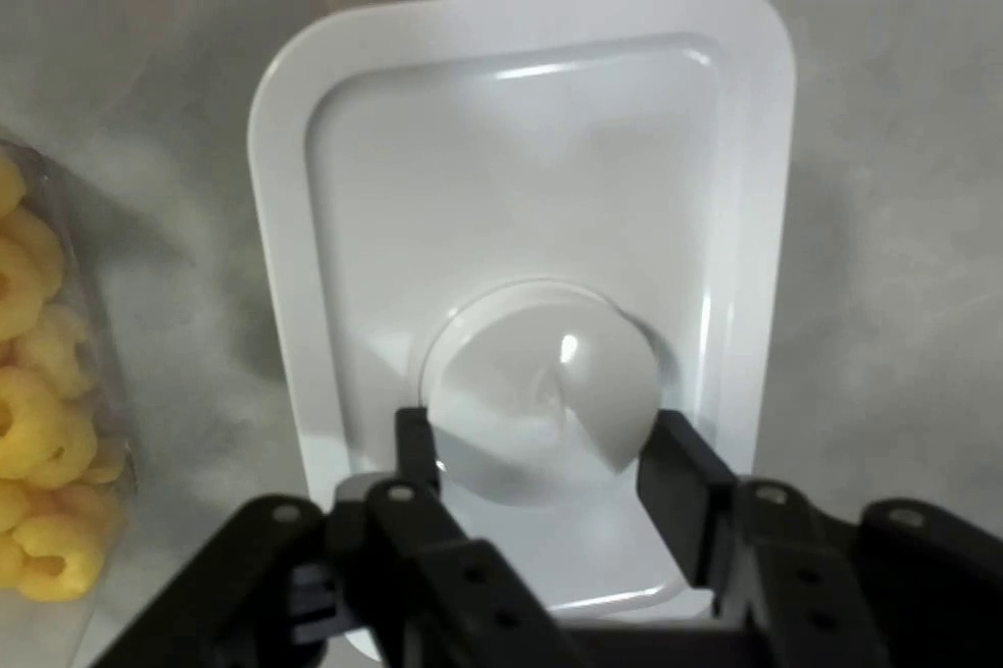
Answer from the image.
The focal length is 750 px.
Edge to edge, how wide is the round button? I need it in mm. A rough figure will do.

51

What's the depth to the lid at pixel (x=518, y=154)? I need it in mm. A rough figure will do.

148

